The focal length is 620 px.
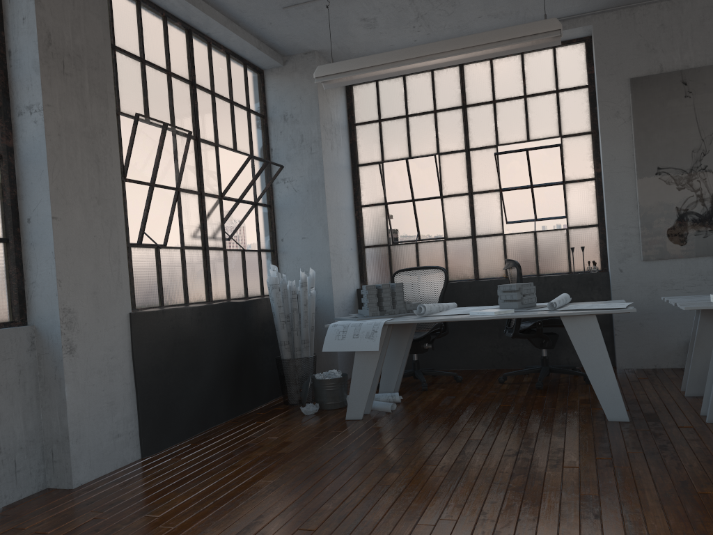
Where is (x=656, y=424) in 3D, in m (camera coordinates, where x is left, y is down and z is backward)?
(-1.80, 0.84, -3.70)

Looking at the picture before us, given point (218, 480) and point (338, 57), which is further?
point (338, 57)

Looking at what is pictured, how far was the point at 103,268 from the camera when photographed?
3613 mm

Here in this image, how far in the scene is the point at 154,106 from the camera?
4.58 metres

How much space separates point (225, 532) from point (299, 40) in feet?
15.1

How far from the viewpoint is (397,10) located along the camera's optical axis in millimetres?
5251

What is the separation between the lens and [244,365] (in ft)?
16.5

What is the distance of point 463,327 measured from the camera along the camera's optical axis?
6.31 m

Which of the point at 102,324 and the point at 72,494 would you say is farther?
the point at 102,324

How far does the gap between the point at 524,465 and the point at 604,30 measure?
14.2 feet

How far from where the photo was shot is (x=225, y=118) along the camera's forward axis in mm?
5512

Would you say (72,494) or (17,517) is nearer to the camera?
(17,517)

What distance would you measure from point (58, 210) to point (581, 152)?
187 inches

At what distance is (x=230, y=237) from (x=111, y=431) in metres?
2.47

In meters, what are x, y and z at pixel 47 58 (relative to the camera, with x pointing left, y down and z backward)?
(1.67, -1.22, -3.33)

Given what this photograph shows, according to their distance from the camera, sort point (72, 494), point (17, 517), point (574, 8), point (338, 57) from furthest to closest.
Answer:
point (338, 57) → point (574, 8) → point (72, 494) → point (17, 517)

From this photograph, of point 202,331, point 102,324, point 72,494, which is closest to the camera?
point 72,494

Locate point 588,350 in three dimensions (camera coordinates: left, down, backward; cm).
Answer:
(-146, 42, -389)

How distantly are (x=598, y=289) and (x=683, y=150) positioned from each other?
142cm

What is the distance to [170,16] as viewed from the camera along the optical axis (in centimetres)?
479

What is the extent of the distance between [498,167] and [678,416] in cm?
305

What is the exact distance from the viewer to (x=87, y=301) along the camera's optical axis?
11.4 ft

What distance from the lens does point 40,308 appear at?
131 inches
